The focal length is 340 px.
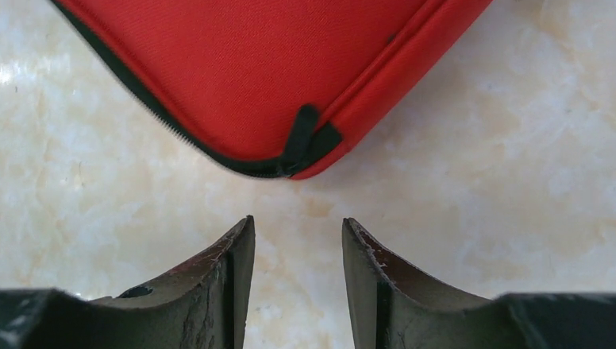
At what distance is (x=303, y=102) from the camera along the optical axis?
16.0cm

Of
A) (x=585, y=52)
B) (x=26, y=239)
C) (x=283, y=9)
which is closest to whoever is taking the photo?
(x=283, y=9)

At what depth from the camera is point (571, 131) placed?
9.19 inches

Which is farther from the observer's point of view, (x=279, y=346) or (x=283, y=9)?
(x=279, y=346)

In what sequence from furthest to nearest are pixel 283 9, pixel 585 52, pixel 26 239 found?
pixel 26 239 > pixel 585 52 > pixel 283 9

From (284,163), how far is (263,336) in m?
0.16

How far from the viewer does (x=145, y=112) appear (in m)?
0.27

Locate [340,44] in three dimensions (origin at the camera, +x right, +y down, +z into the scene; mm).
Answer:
(15, -59, 158)

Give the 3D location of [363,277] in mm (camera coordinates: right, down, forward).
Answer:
(16, 30, 99)

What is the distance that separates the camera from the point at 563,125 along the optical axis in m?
0.23

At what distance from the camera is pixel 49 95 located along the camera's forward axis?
0.908ft

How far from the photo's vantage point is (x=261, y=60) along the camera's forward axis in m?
0.16

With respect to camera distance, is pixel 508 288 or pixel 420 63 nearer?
pixel 420 63

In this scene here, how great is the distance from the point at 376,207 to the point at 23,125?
0.959ft

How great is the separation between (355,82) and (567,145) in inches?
6.82

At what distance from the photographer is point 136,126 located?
0.27 meters

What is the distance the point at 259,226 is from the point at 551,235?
206mm

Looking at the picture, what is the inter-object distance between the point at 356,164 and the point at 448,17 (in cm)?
11.4

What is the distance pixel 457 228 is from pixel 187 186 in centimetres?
20.1

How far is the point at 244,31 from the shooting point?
0.515 ft

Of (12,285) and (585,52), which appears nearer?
(585,52)

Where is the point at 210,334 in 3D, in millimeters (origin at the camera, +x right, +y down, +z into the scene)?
(-22, 36, 77)

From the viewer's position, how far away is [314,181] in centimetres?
25.2
